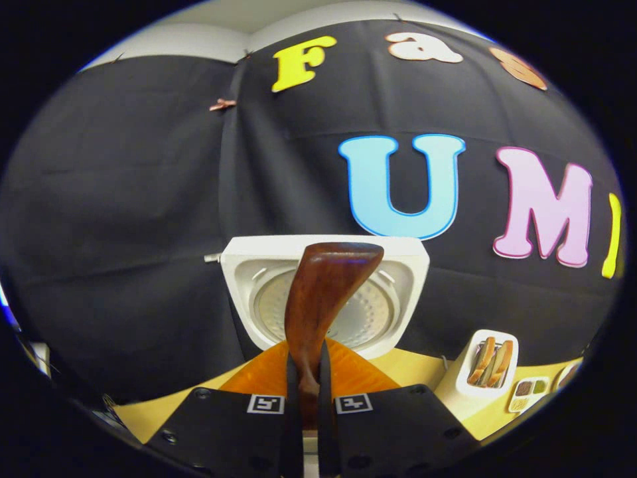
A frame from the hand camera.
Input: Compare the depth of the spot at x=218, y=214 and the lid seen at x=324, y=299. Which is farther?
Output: spot at x=218, y=214
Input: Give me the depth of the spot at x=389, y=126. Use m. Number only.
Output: 0.495
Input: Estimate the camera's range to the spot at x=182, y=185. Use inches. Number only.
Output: 29.3
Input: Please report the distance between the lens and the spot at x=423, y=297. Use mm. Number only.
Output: 559
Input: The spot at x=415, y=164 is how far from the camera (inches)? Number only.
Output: 19.7
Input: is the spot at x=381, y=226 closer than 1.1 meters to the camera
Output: Yes
